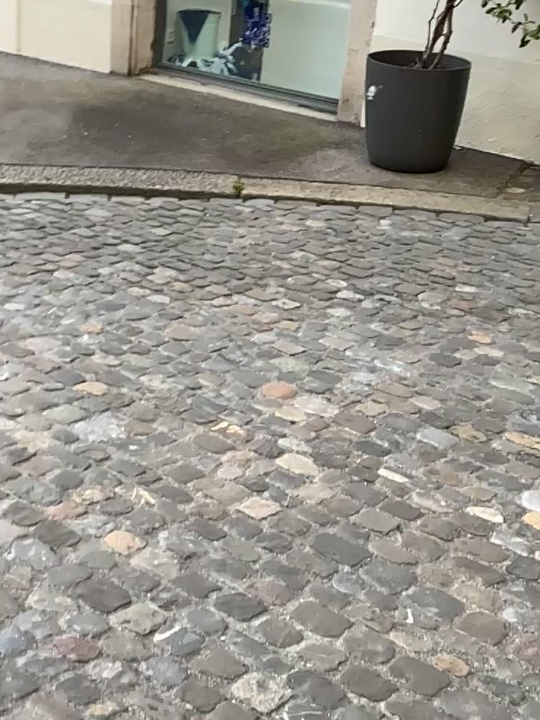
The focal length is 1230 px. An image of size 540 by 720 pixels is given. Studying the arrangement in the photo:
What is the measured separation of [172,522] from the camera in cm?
287

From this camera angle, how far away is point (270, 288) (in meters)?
4.49

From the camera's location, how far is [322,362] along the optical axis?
3851mm

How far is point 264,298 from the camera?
4.37m

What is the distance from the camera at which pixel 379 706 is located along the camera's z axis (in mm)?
2293

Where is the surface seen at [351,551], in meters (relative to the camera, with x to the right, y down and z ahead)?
(0.19, 0.44, 2.80)

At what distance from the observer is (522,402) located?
12.0ft

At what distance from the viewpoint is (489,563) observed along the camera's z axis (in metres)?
2.79

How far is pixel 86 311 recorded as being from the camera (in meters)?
4.17

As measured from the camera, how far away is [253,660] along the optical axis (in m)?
2.40
